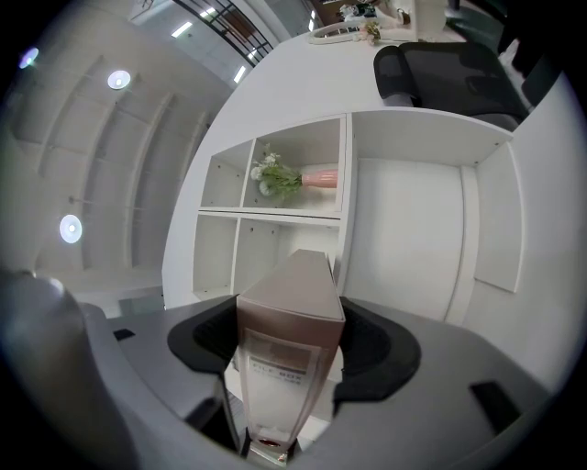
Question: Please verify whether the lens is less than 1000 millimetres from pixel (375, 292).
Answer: yes

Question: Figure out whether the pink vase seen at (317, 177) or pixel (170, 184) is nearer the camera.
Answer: the pink vase seen at (317, 177)

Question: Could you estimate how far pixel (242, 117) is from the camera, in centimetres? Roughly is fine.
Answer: 90 centimetres

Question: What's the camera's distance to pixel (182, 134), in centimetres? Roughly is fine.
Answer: 288 centimetres

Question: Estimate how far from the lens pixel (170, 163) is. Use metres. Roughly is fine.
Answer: 2.76 metres

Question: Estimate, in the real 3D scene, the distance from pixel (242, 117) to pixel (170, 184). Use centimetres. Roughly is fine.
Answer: 313 centimetres

